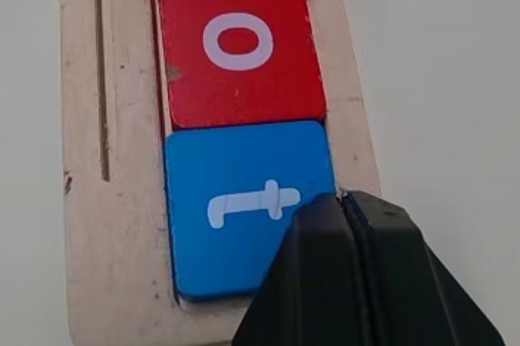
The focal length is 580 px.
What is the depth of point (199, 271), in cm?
9.5
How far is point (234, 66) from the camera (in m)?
0.110
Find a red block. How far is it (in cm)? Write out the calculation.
Location: (240, 61)
Edges: (165, 61), (315, 50)
Span in the image = √((315 − 165)² + (61 − 50)²) = 150 px
Real span ≈ 2.9 cm
Depth = focal length × real span / span in the image = 580 × 2.9 / 150 = 11.2 cm
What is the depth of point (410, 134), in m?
0.128
